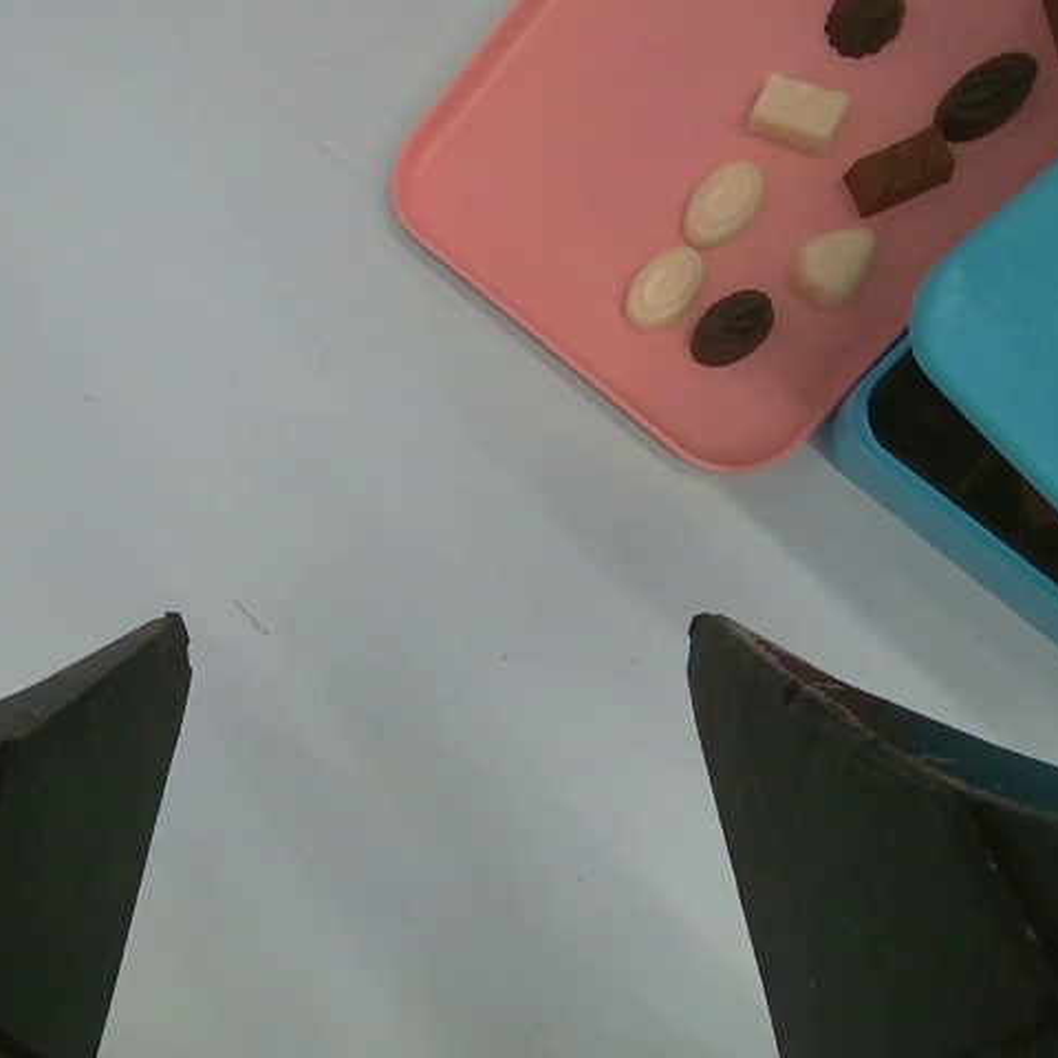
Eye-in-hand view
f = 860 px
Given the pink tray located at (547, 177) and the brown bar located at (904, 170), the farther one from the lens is the pink tray.
